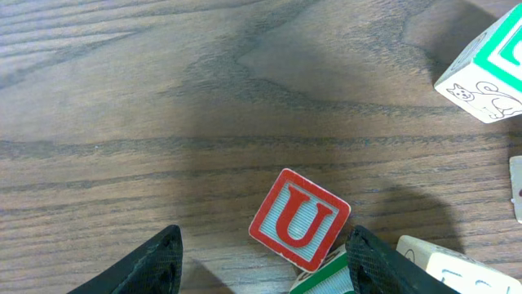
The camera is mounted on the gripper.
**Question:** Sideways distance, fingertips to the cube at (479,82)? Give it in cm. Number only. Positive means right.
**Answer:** +8.8

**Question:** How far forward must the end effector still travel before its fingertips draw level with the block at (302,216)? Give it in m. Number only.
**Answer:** 0.009

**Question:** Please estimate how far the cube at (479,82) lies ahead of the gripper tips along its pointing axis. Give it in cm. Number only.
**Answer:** 3.6

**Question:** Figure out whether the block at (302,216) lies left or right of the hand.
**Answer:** right

